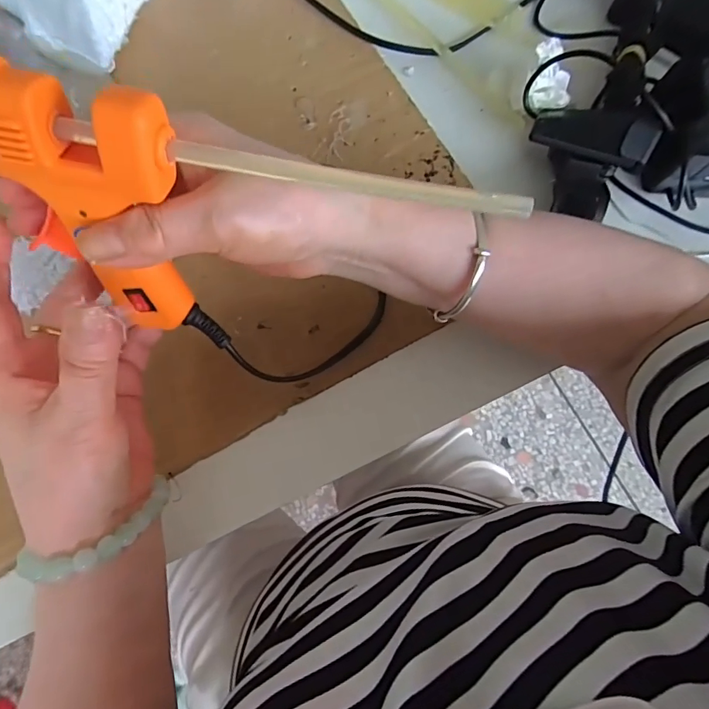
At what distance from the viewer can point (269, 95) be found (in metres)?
0.345

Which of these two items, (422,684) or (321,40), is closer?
(422,684)

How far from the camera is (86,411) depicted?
0.597 feet

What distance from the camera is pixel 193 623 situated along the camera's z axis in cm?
43.1

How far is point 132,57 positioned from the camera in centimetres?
34.0

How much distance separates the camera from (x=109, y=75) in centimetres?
34.1

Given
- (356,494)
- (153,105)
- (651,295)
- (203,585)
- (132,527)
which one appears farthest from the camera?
(356,494)

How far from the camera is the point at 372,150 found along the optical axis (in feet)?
1.098

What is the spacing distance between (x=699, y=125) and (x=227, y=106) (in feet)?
1.060

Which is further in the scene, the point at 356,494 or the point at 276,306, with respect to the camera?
the point at 356,494

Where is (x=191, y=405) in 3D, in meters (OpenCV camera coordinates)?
(-0.104, 0.032, 0.292)

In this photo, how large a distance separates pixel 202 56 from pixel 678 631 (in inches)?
17.47

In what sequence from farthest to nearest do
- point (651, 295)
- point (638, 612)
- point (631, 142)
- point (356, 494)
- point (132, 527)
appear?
point (356, 494)
point (631, 142)
point (651, 295)
point (132, 527)
point (638, 612)

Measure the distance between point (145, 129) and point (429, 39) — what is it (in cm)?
30.6

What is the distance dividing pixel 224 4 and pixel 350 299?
0.274 metres

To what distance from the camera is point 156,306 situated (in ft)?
0.691

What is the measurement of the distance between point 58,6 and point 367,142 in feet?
0.784

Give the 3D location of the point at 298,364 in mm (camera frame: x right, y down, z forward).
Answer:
(-37, 6, 300)

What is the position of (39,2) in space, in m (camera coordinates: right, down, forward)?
(-0.228, -0.255, 0.316)

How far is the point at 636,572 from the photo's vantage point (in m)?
0.194

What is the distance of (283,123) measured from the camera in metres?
0.338

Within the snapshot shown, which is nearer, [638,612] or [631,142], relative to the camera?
[638,612]

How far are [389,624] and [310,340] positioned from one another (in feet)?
0.540
